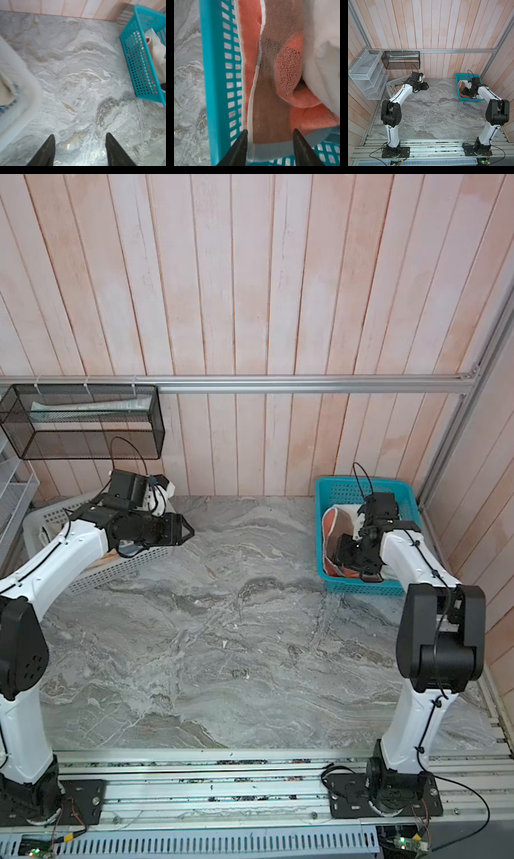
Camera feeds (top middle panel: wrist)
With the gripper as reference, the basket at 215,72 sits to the left.
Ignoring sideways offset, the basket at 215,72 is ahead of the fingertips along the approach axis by 2.6 centimeters.
